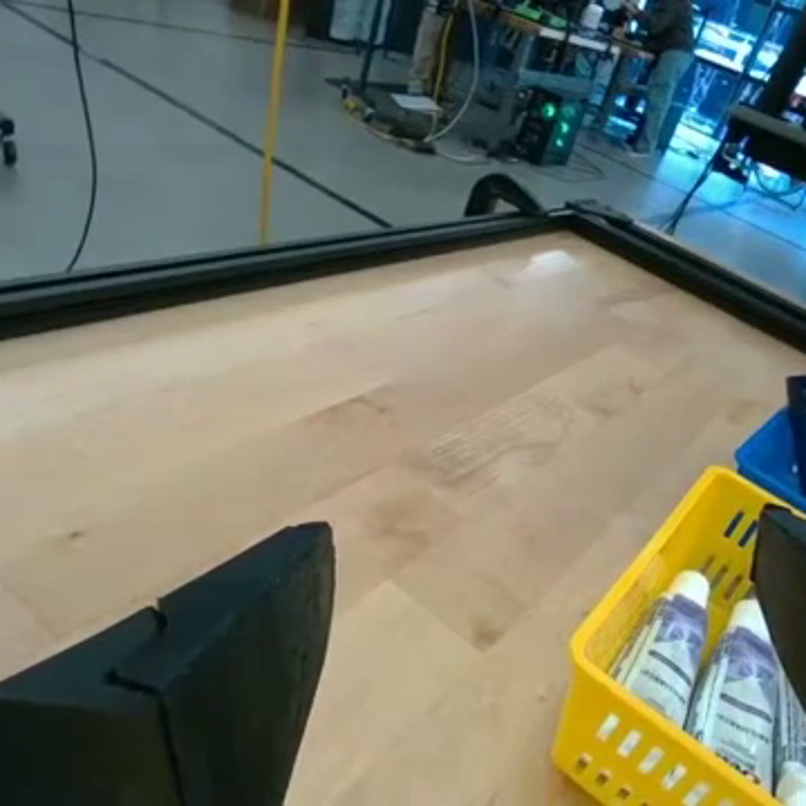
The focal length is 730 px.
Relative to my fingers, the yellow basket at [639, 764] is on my right.
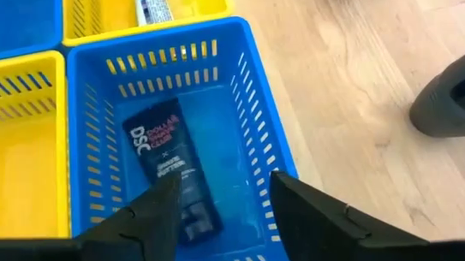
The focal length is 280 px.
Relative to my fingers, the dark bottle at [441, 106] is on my right.
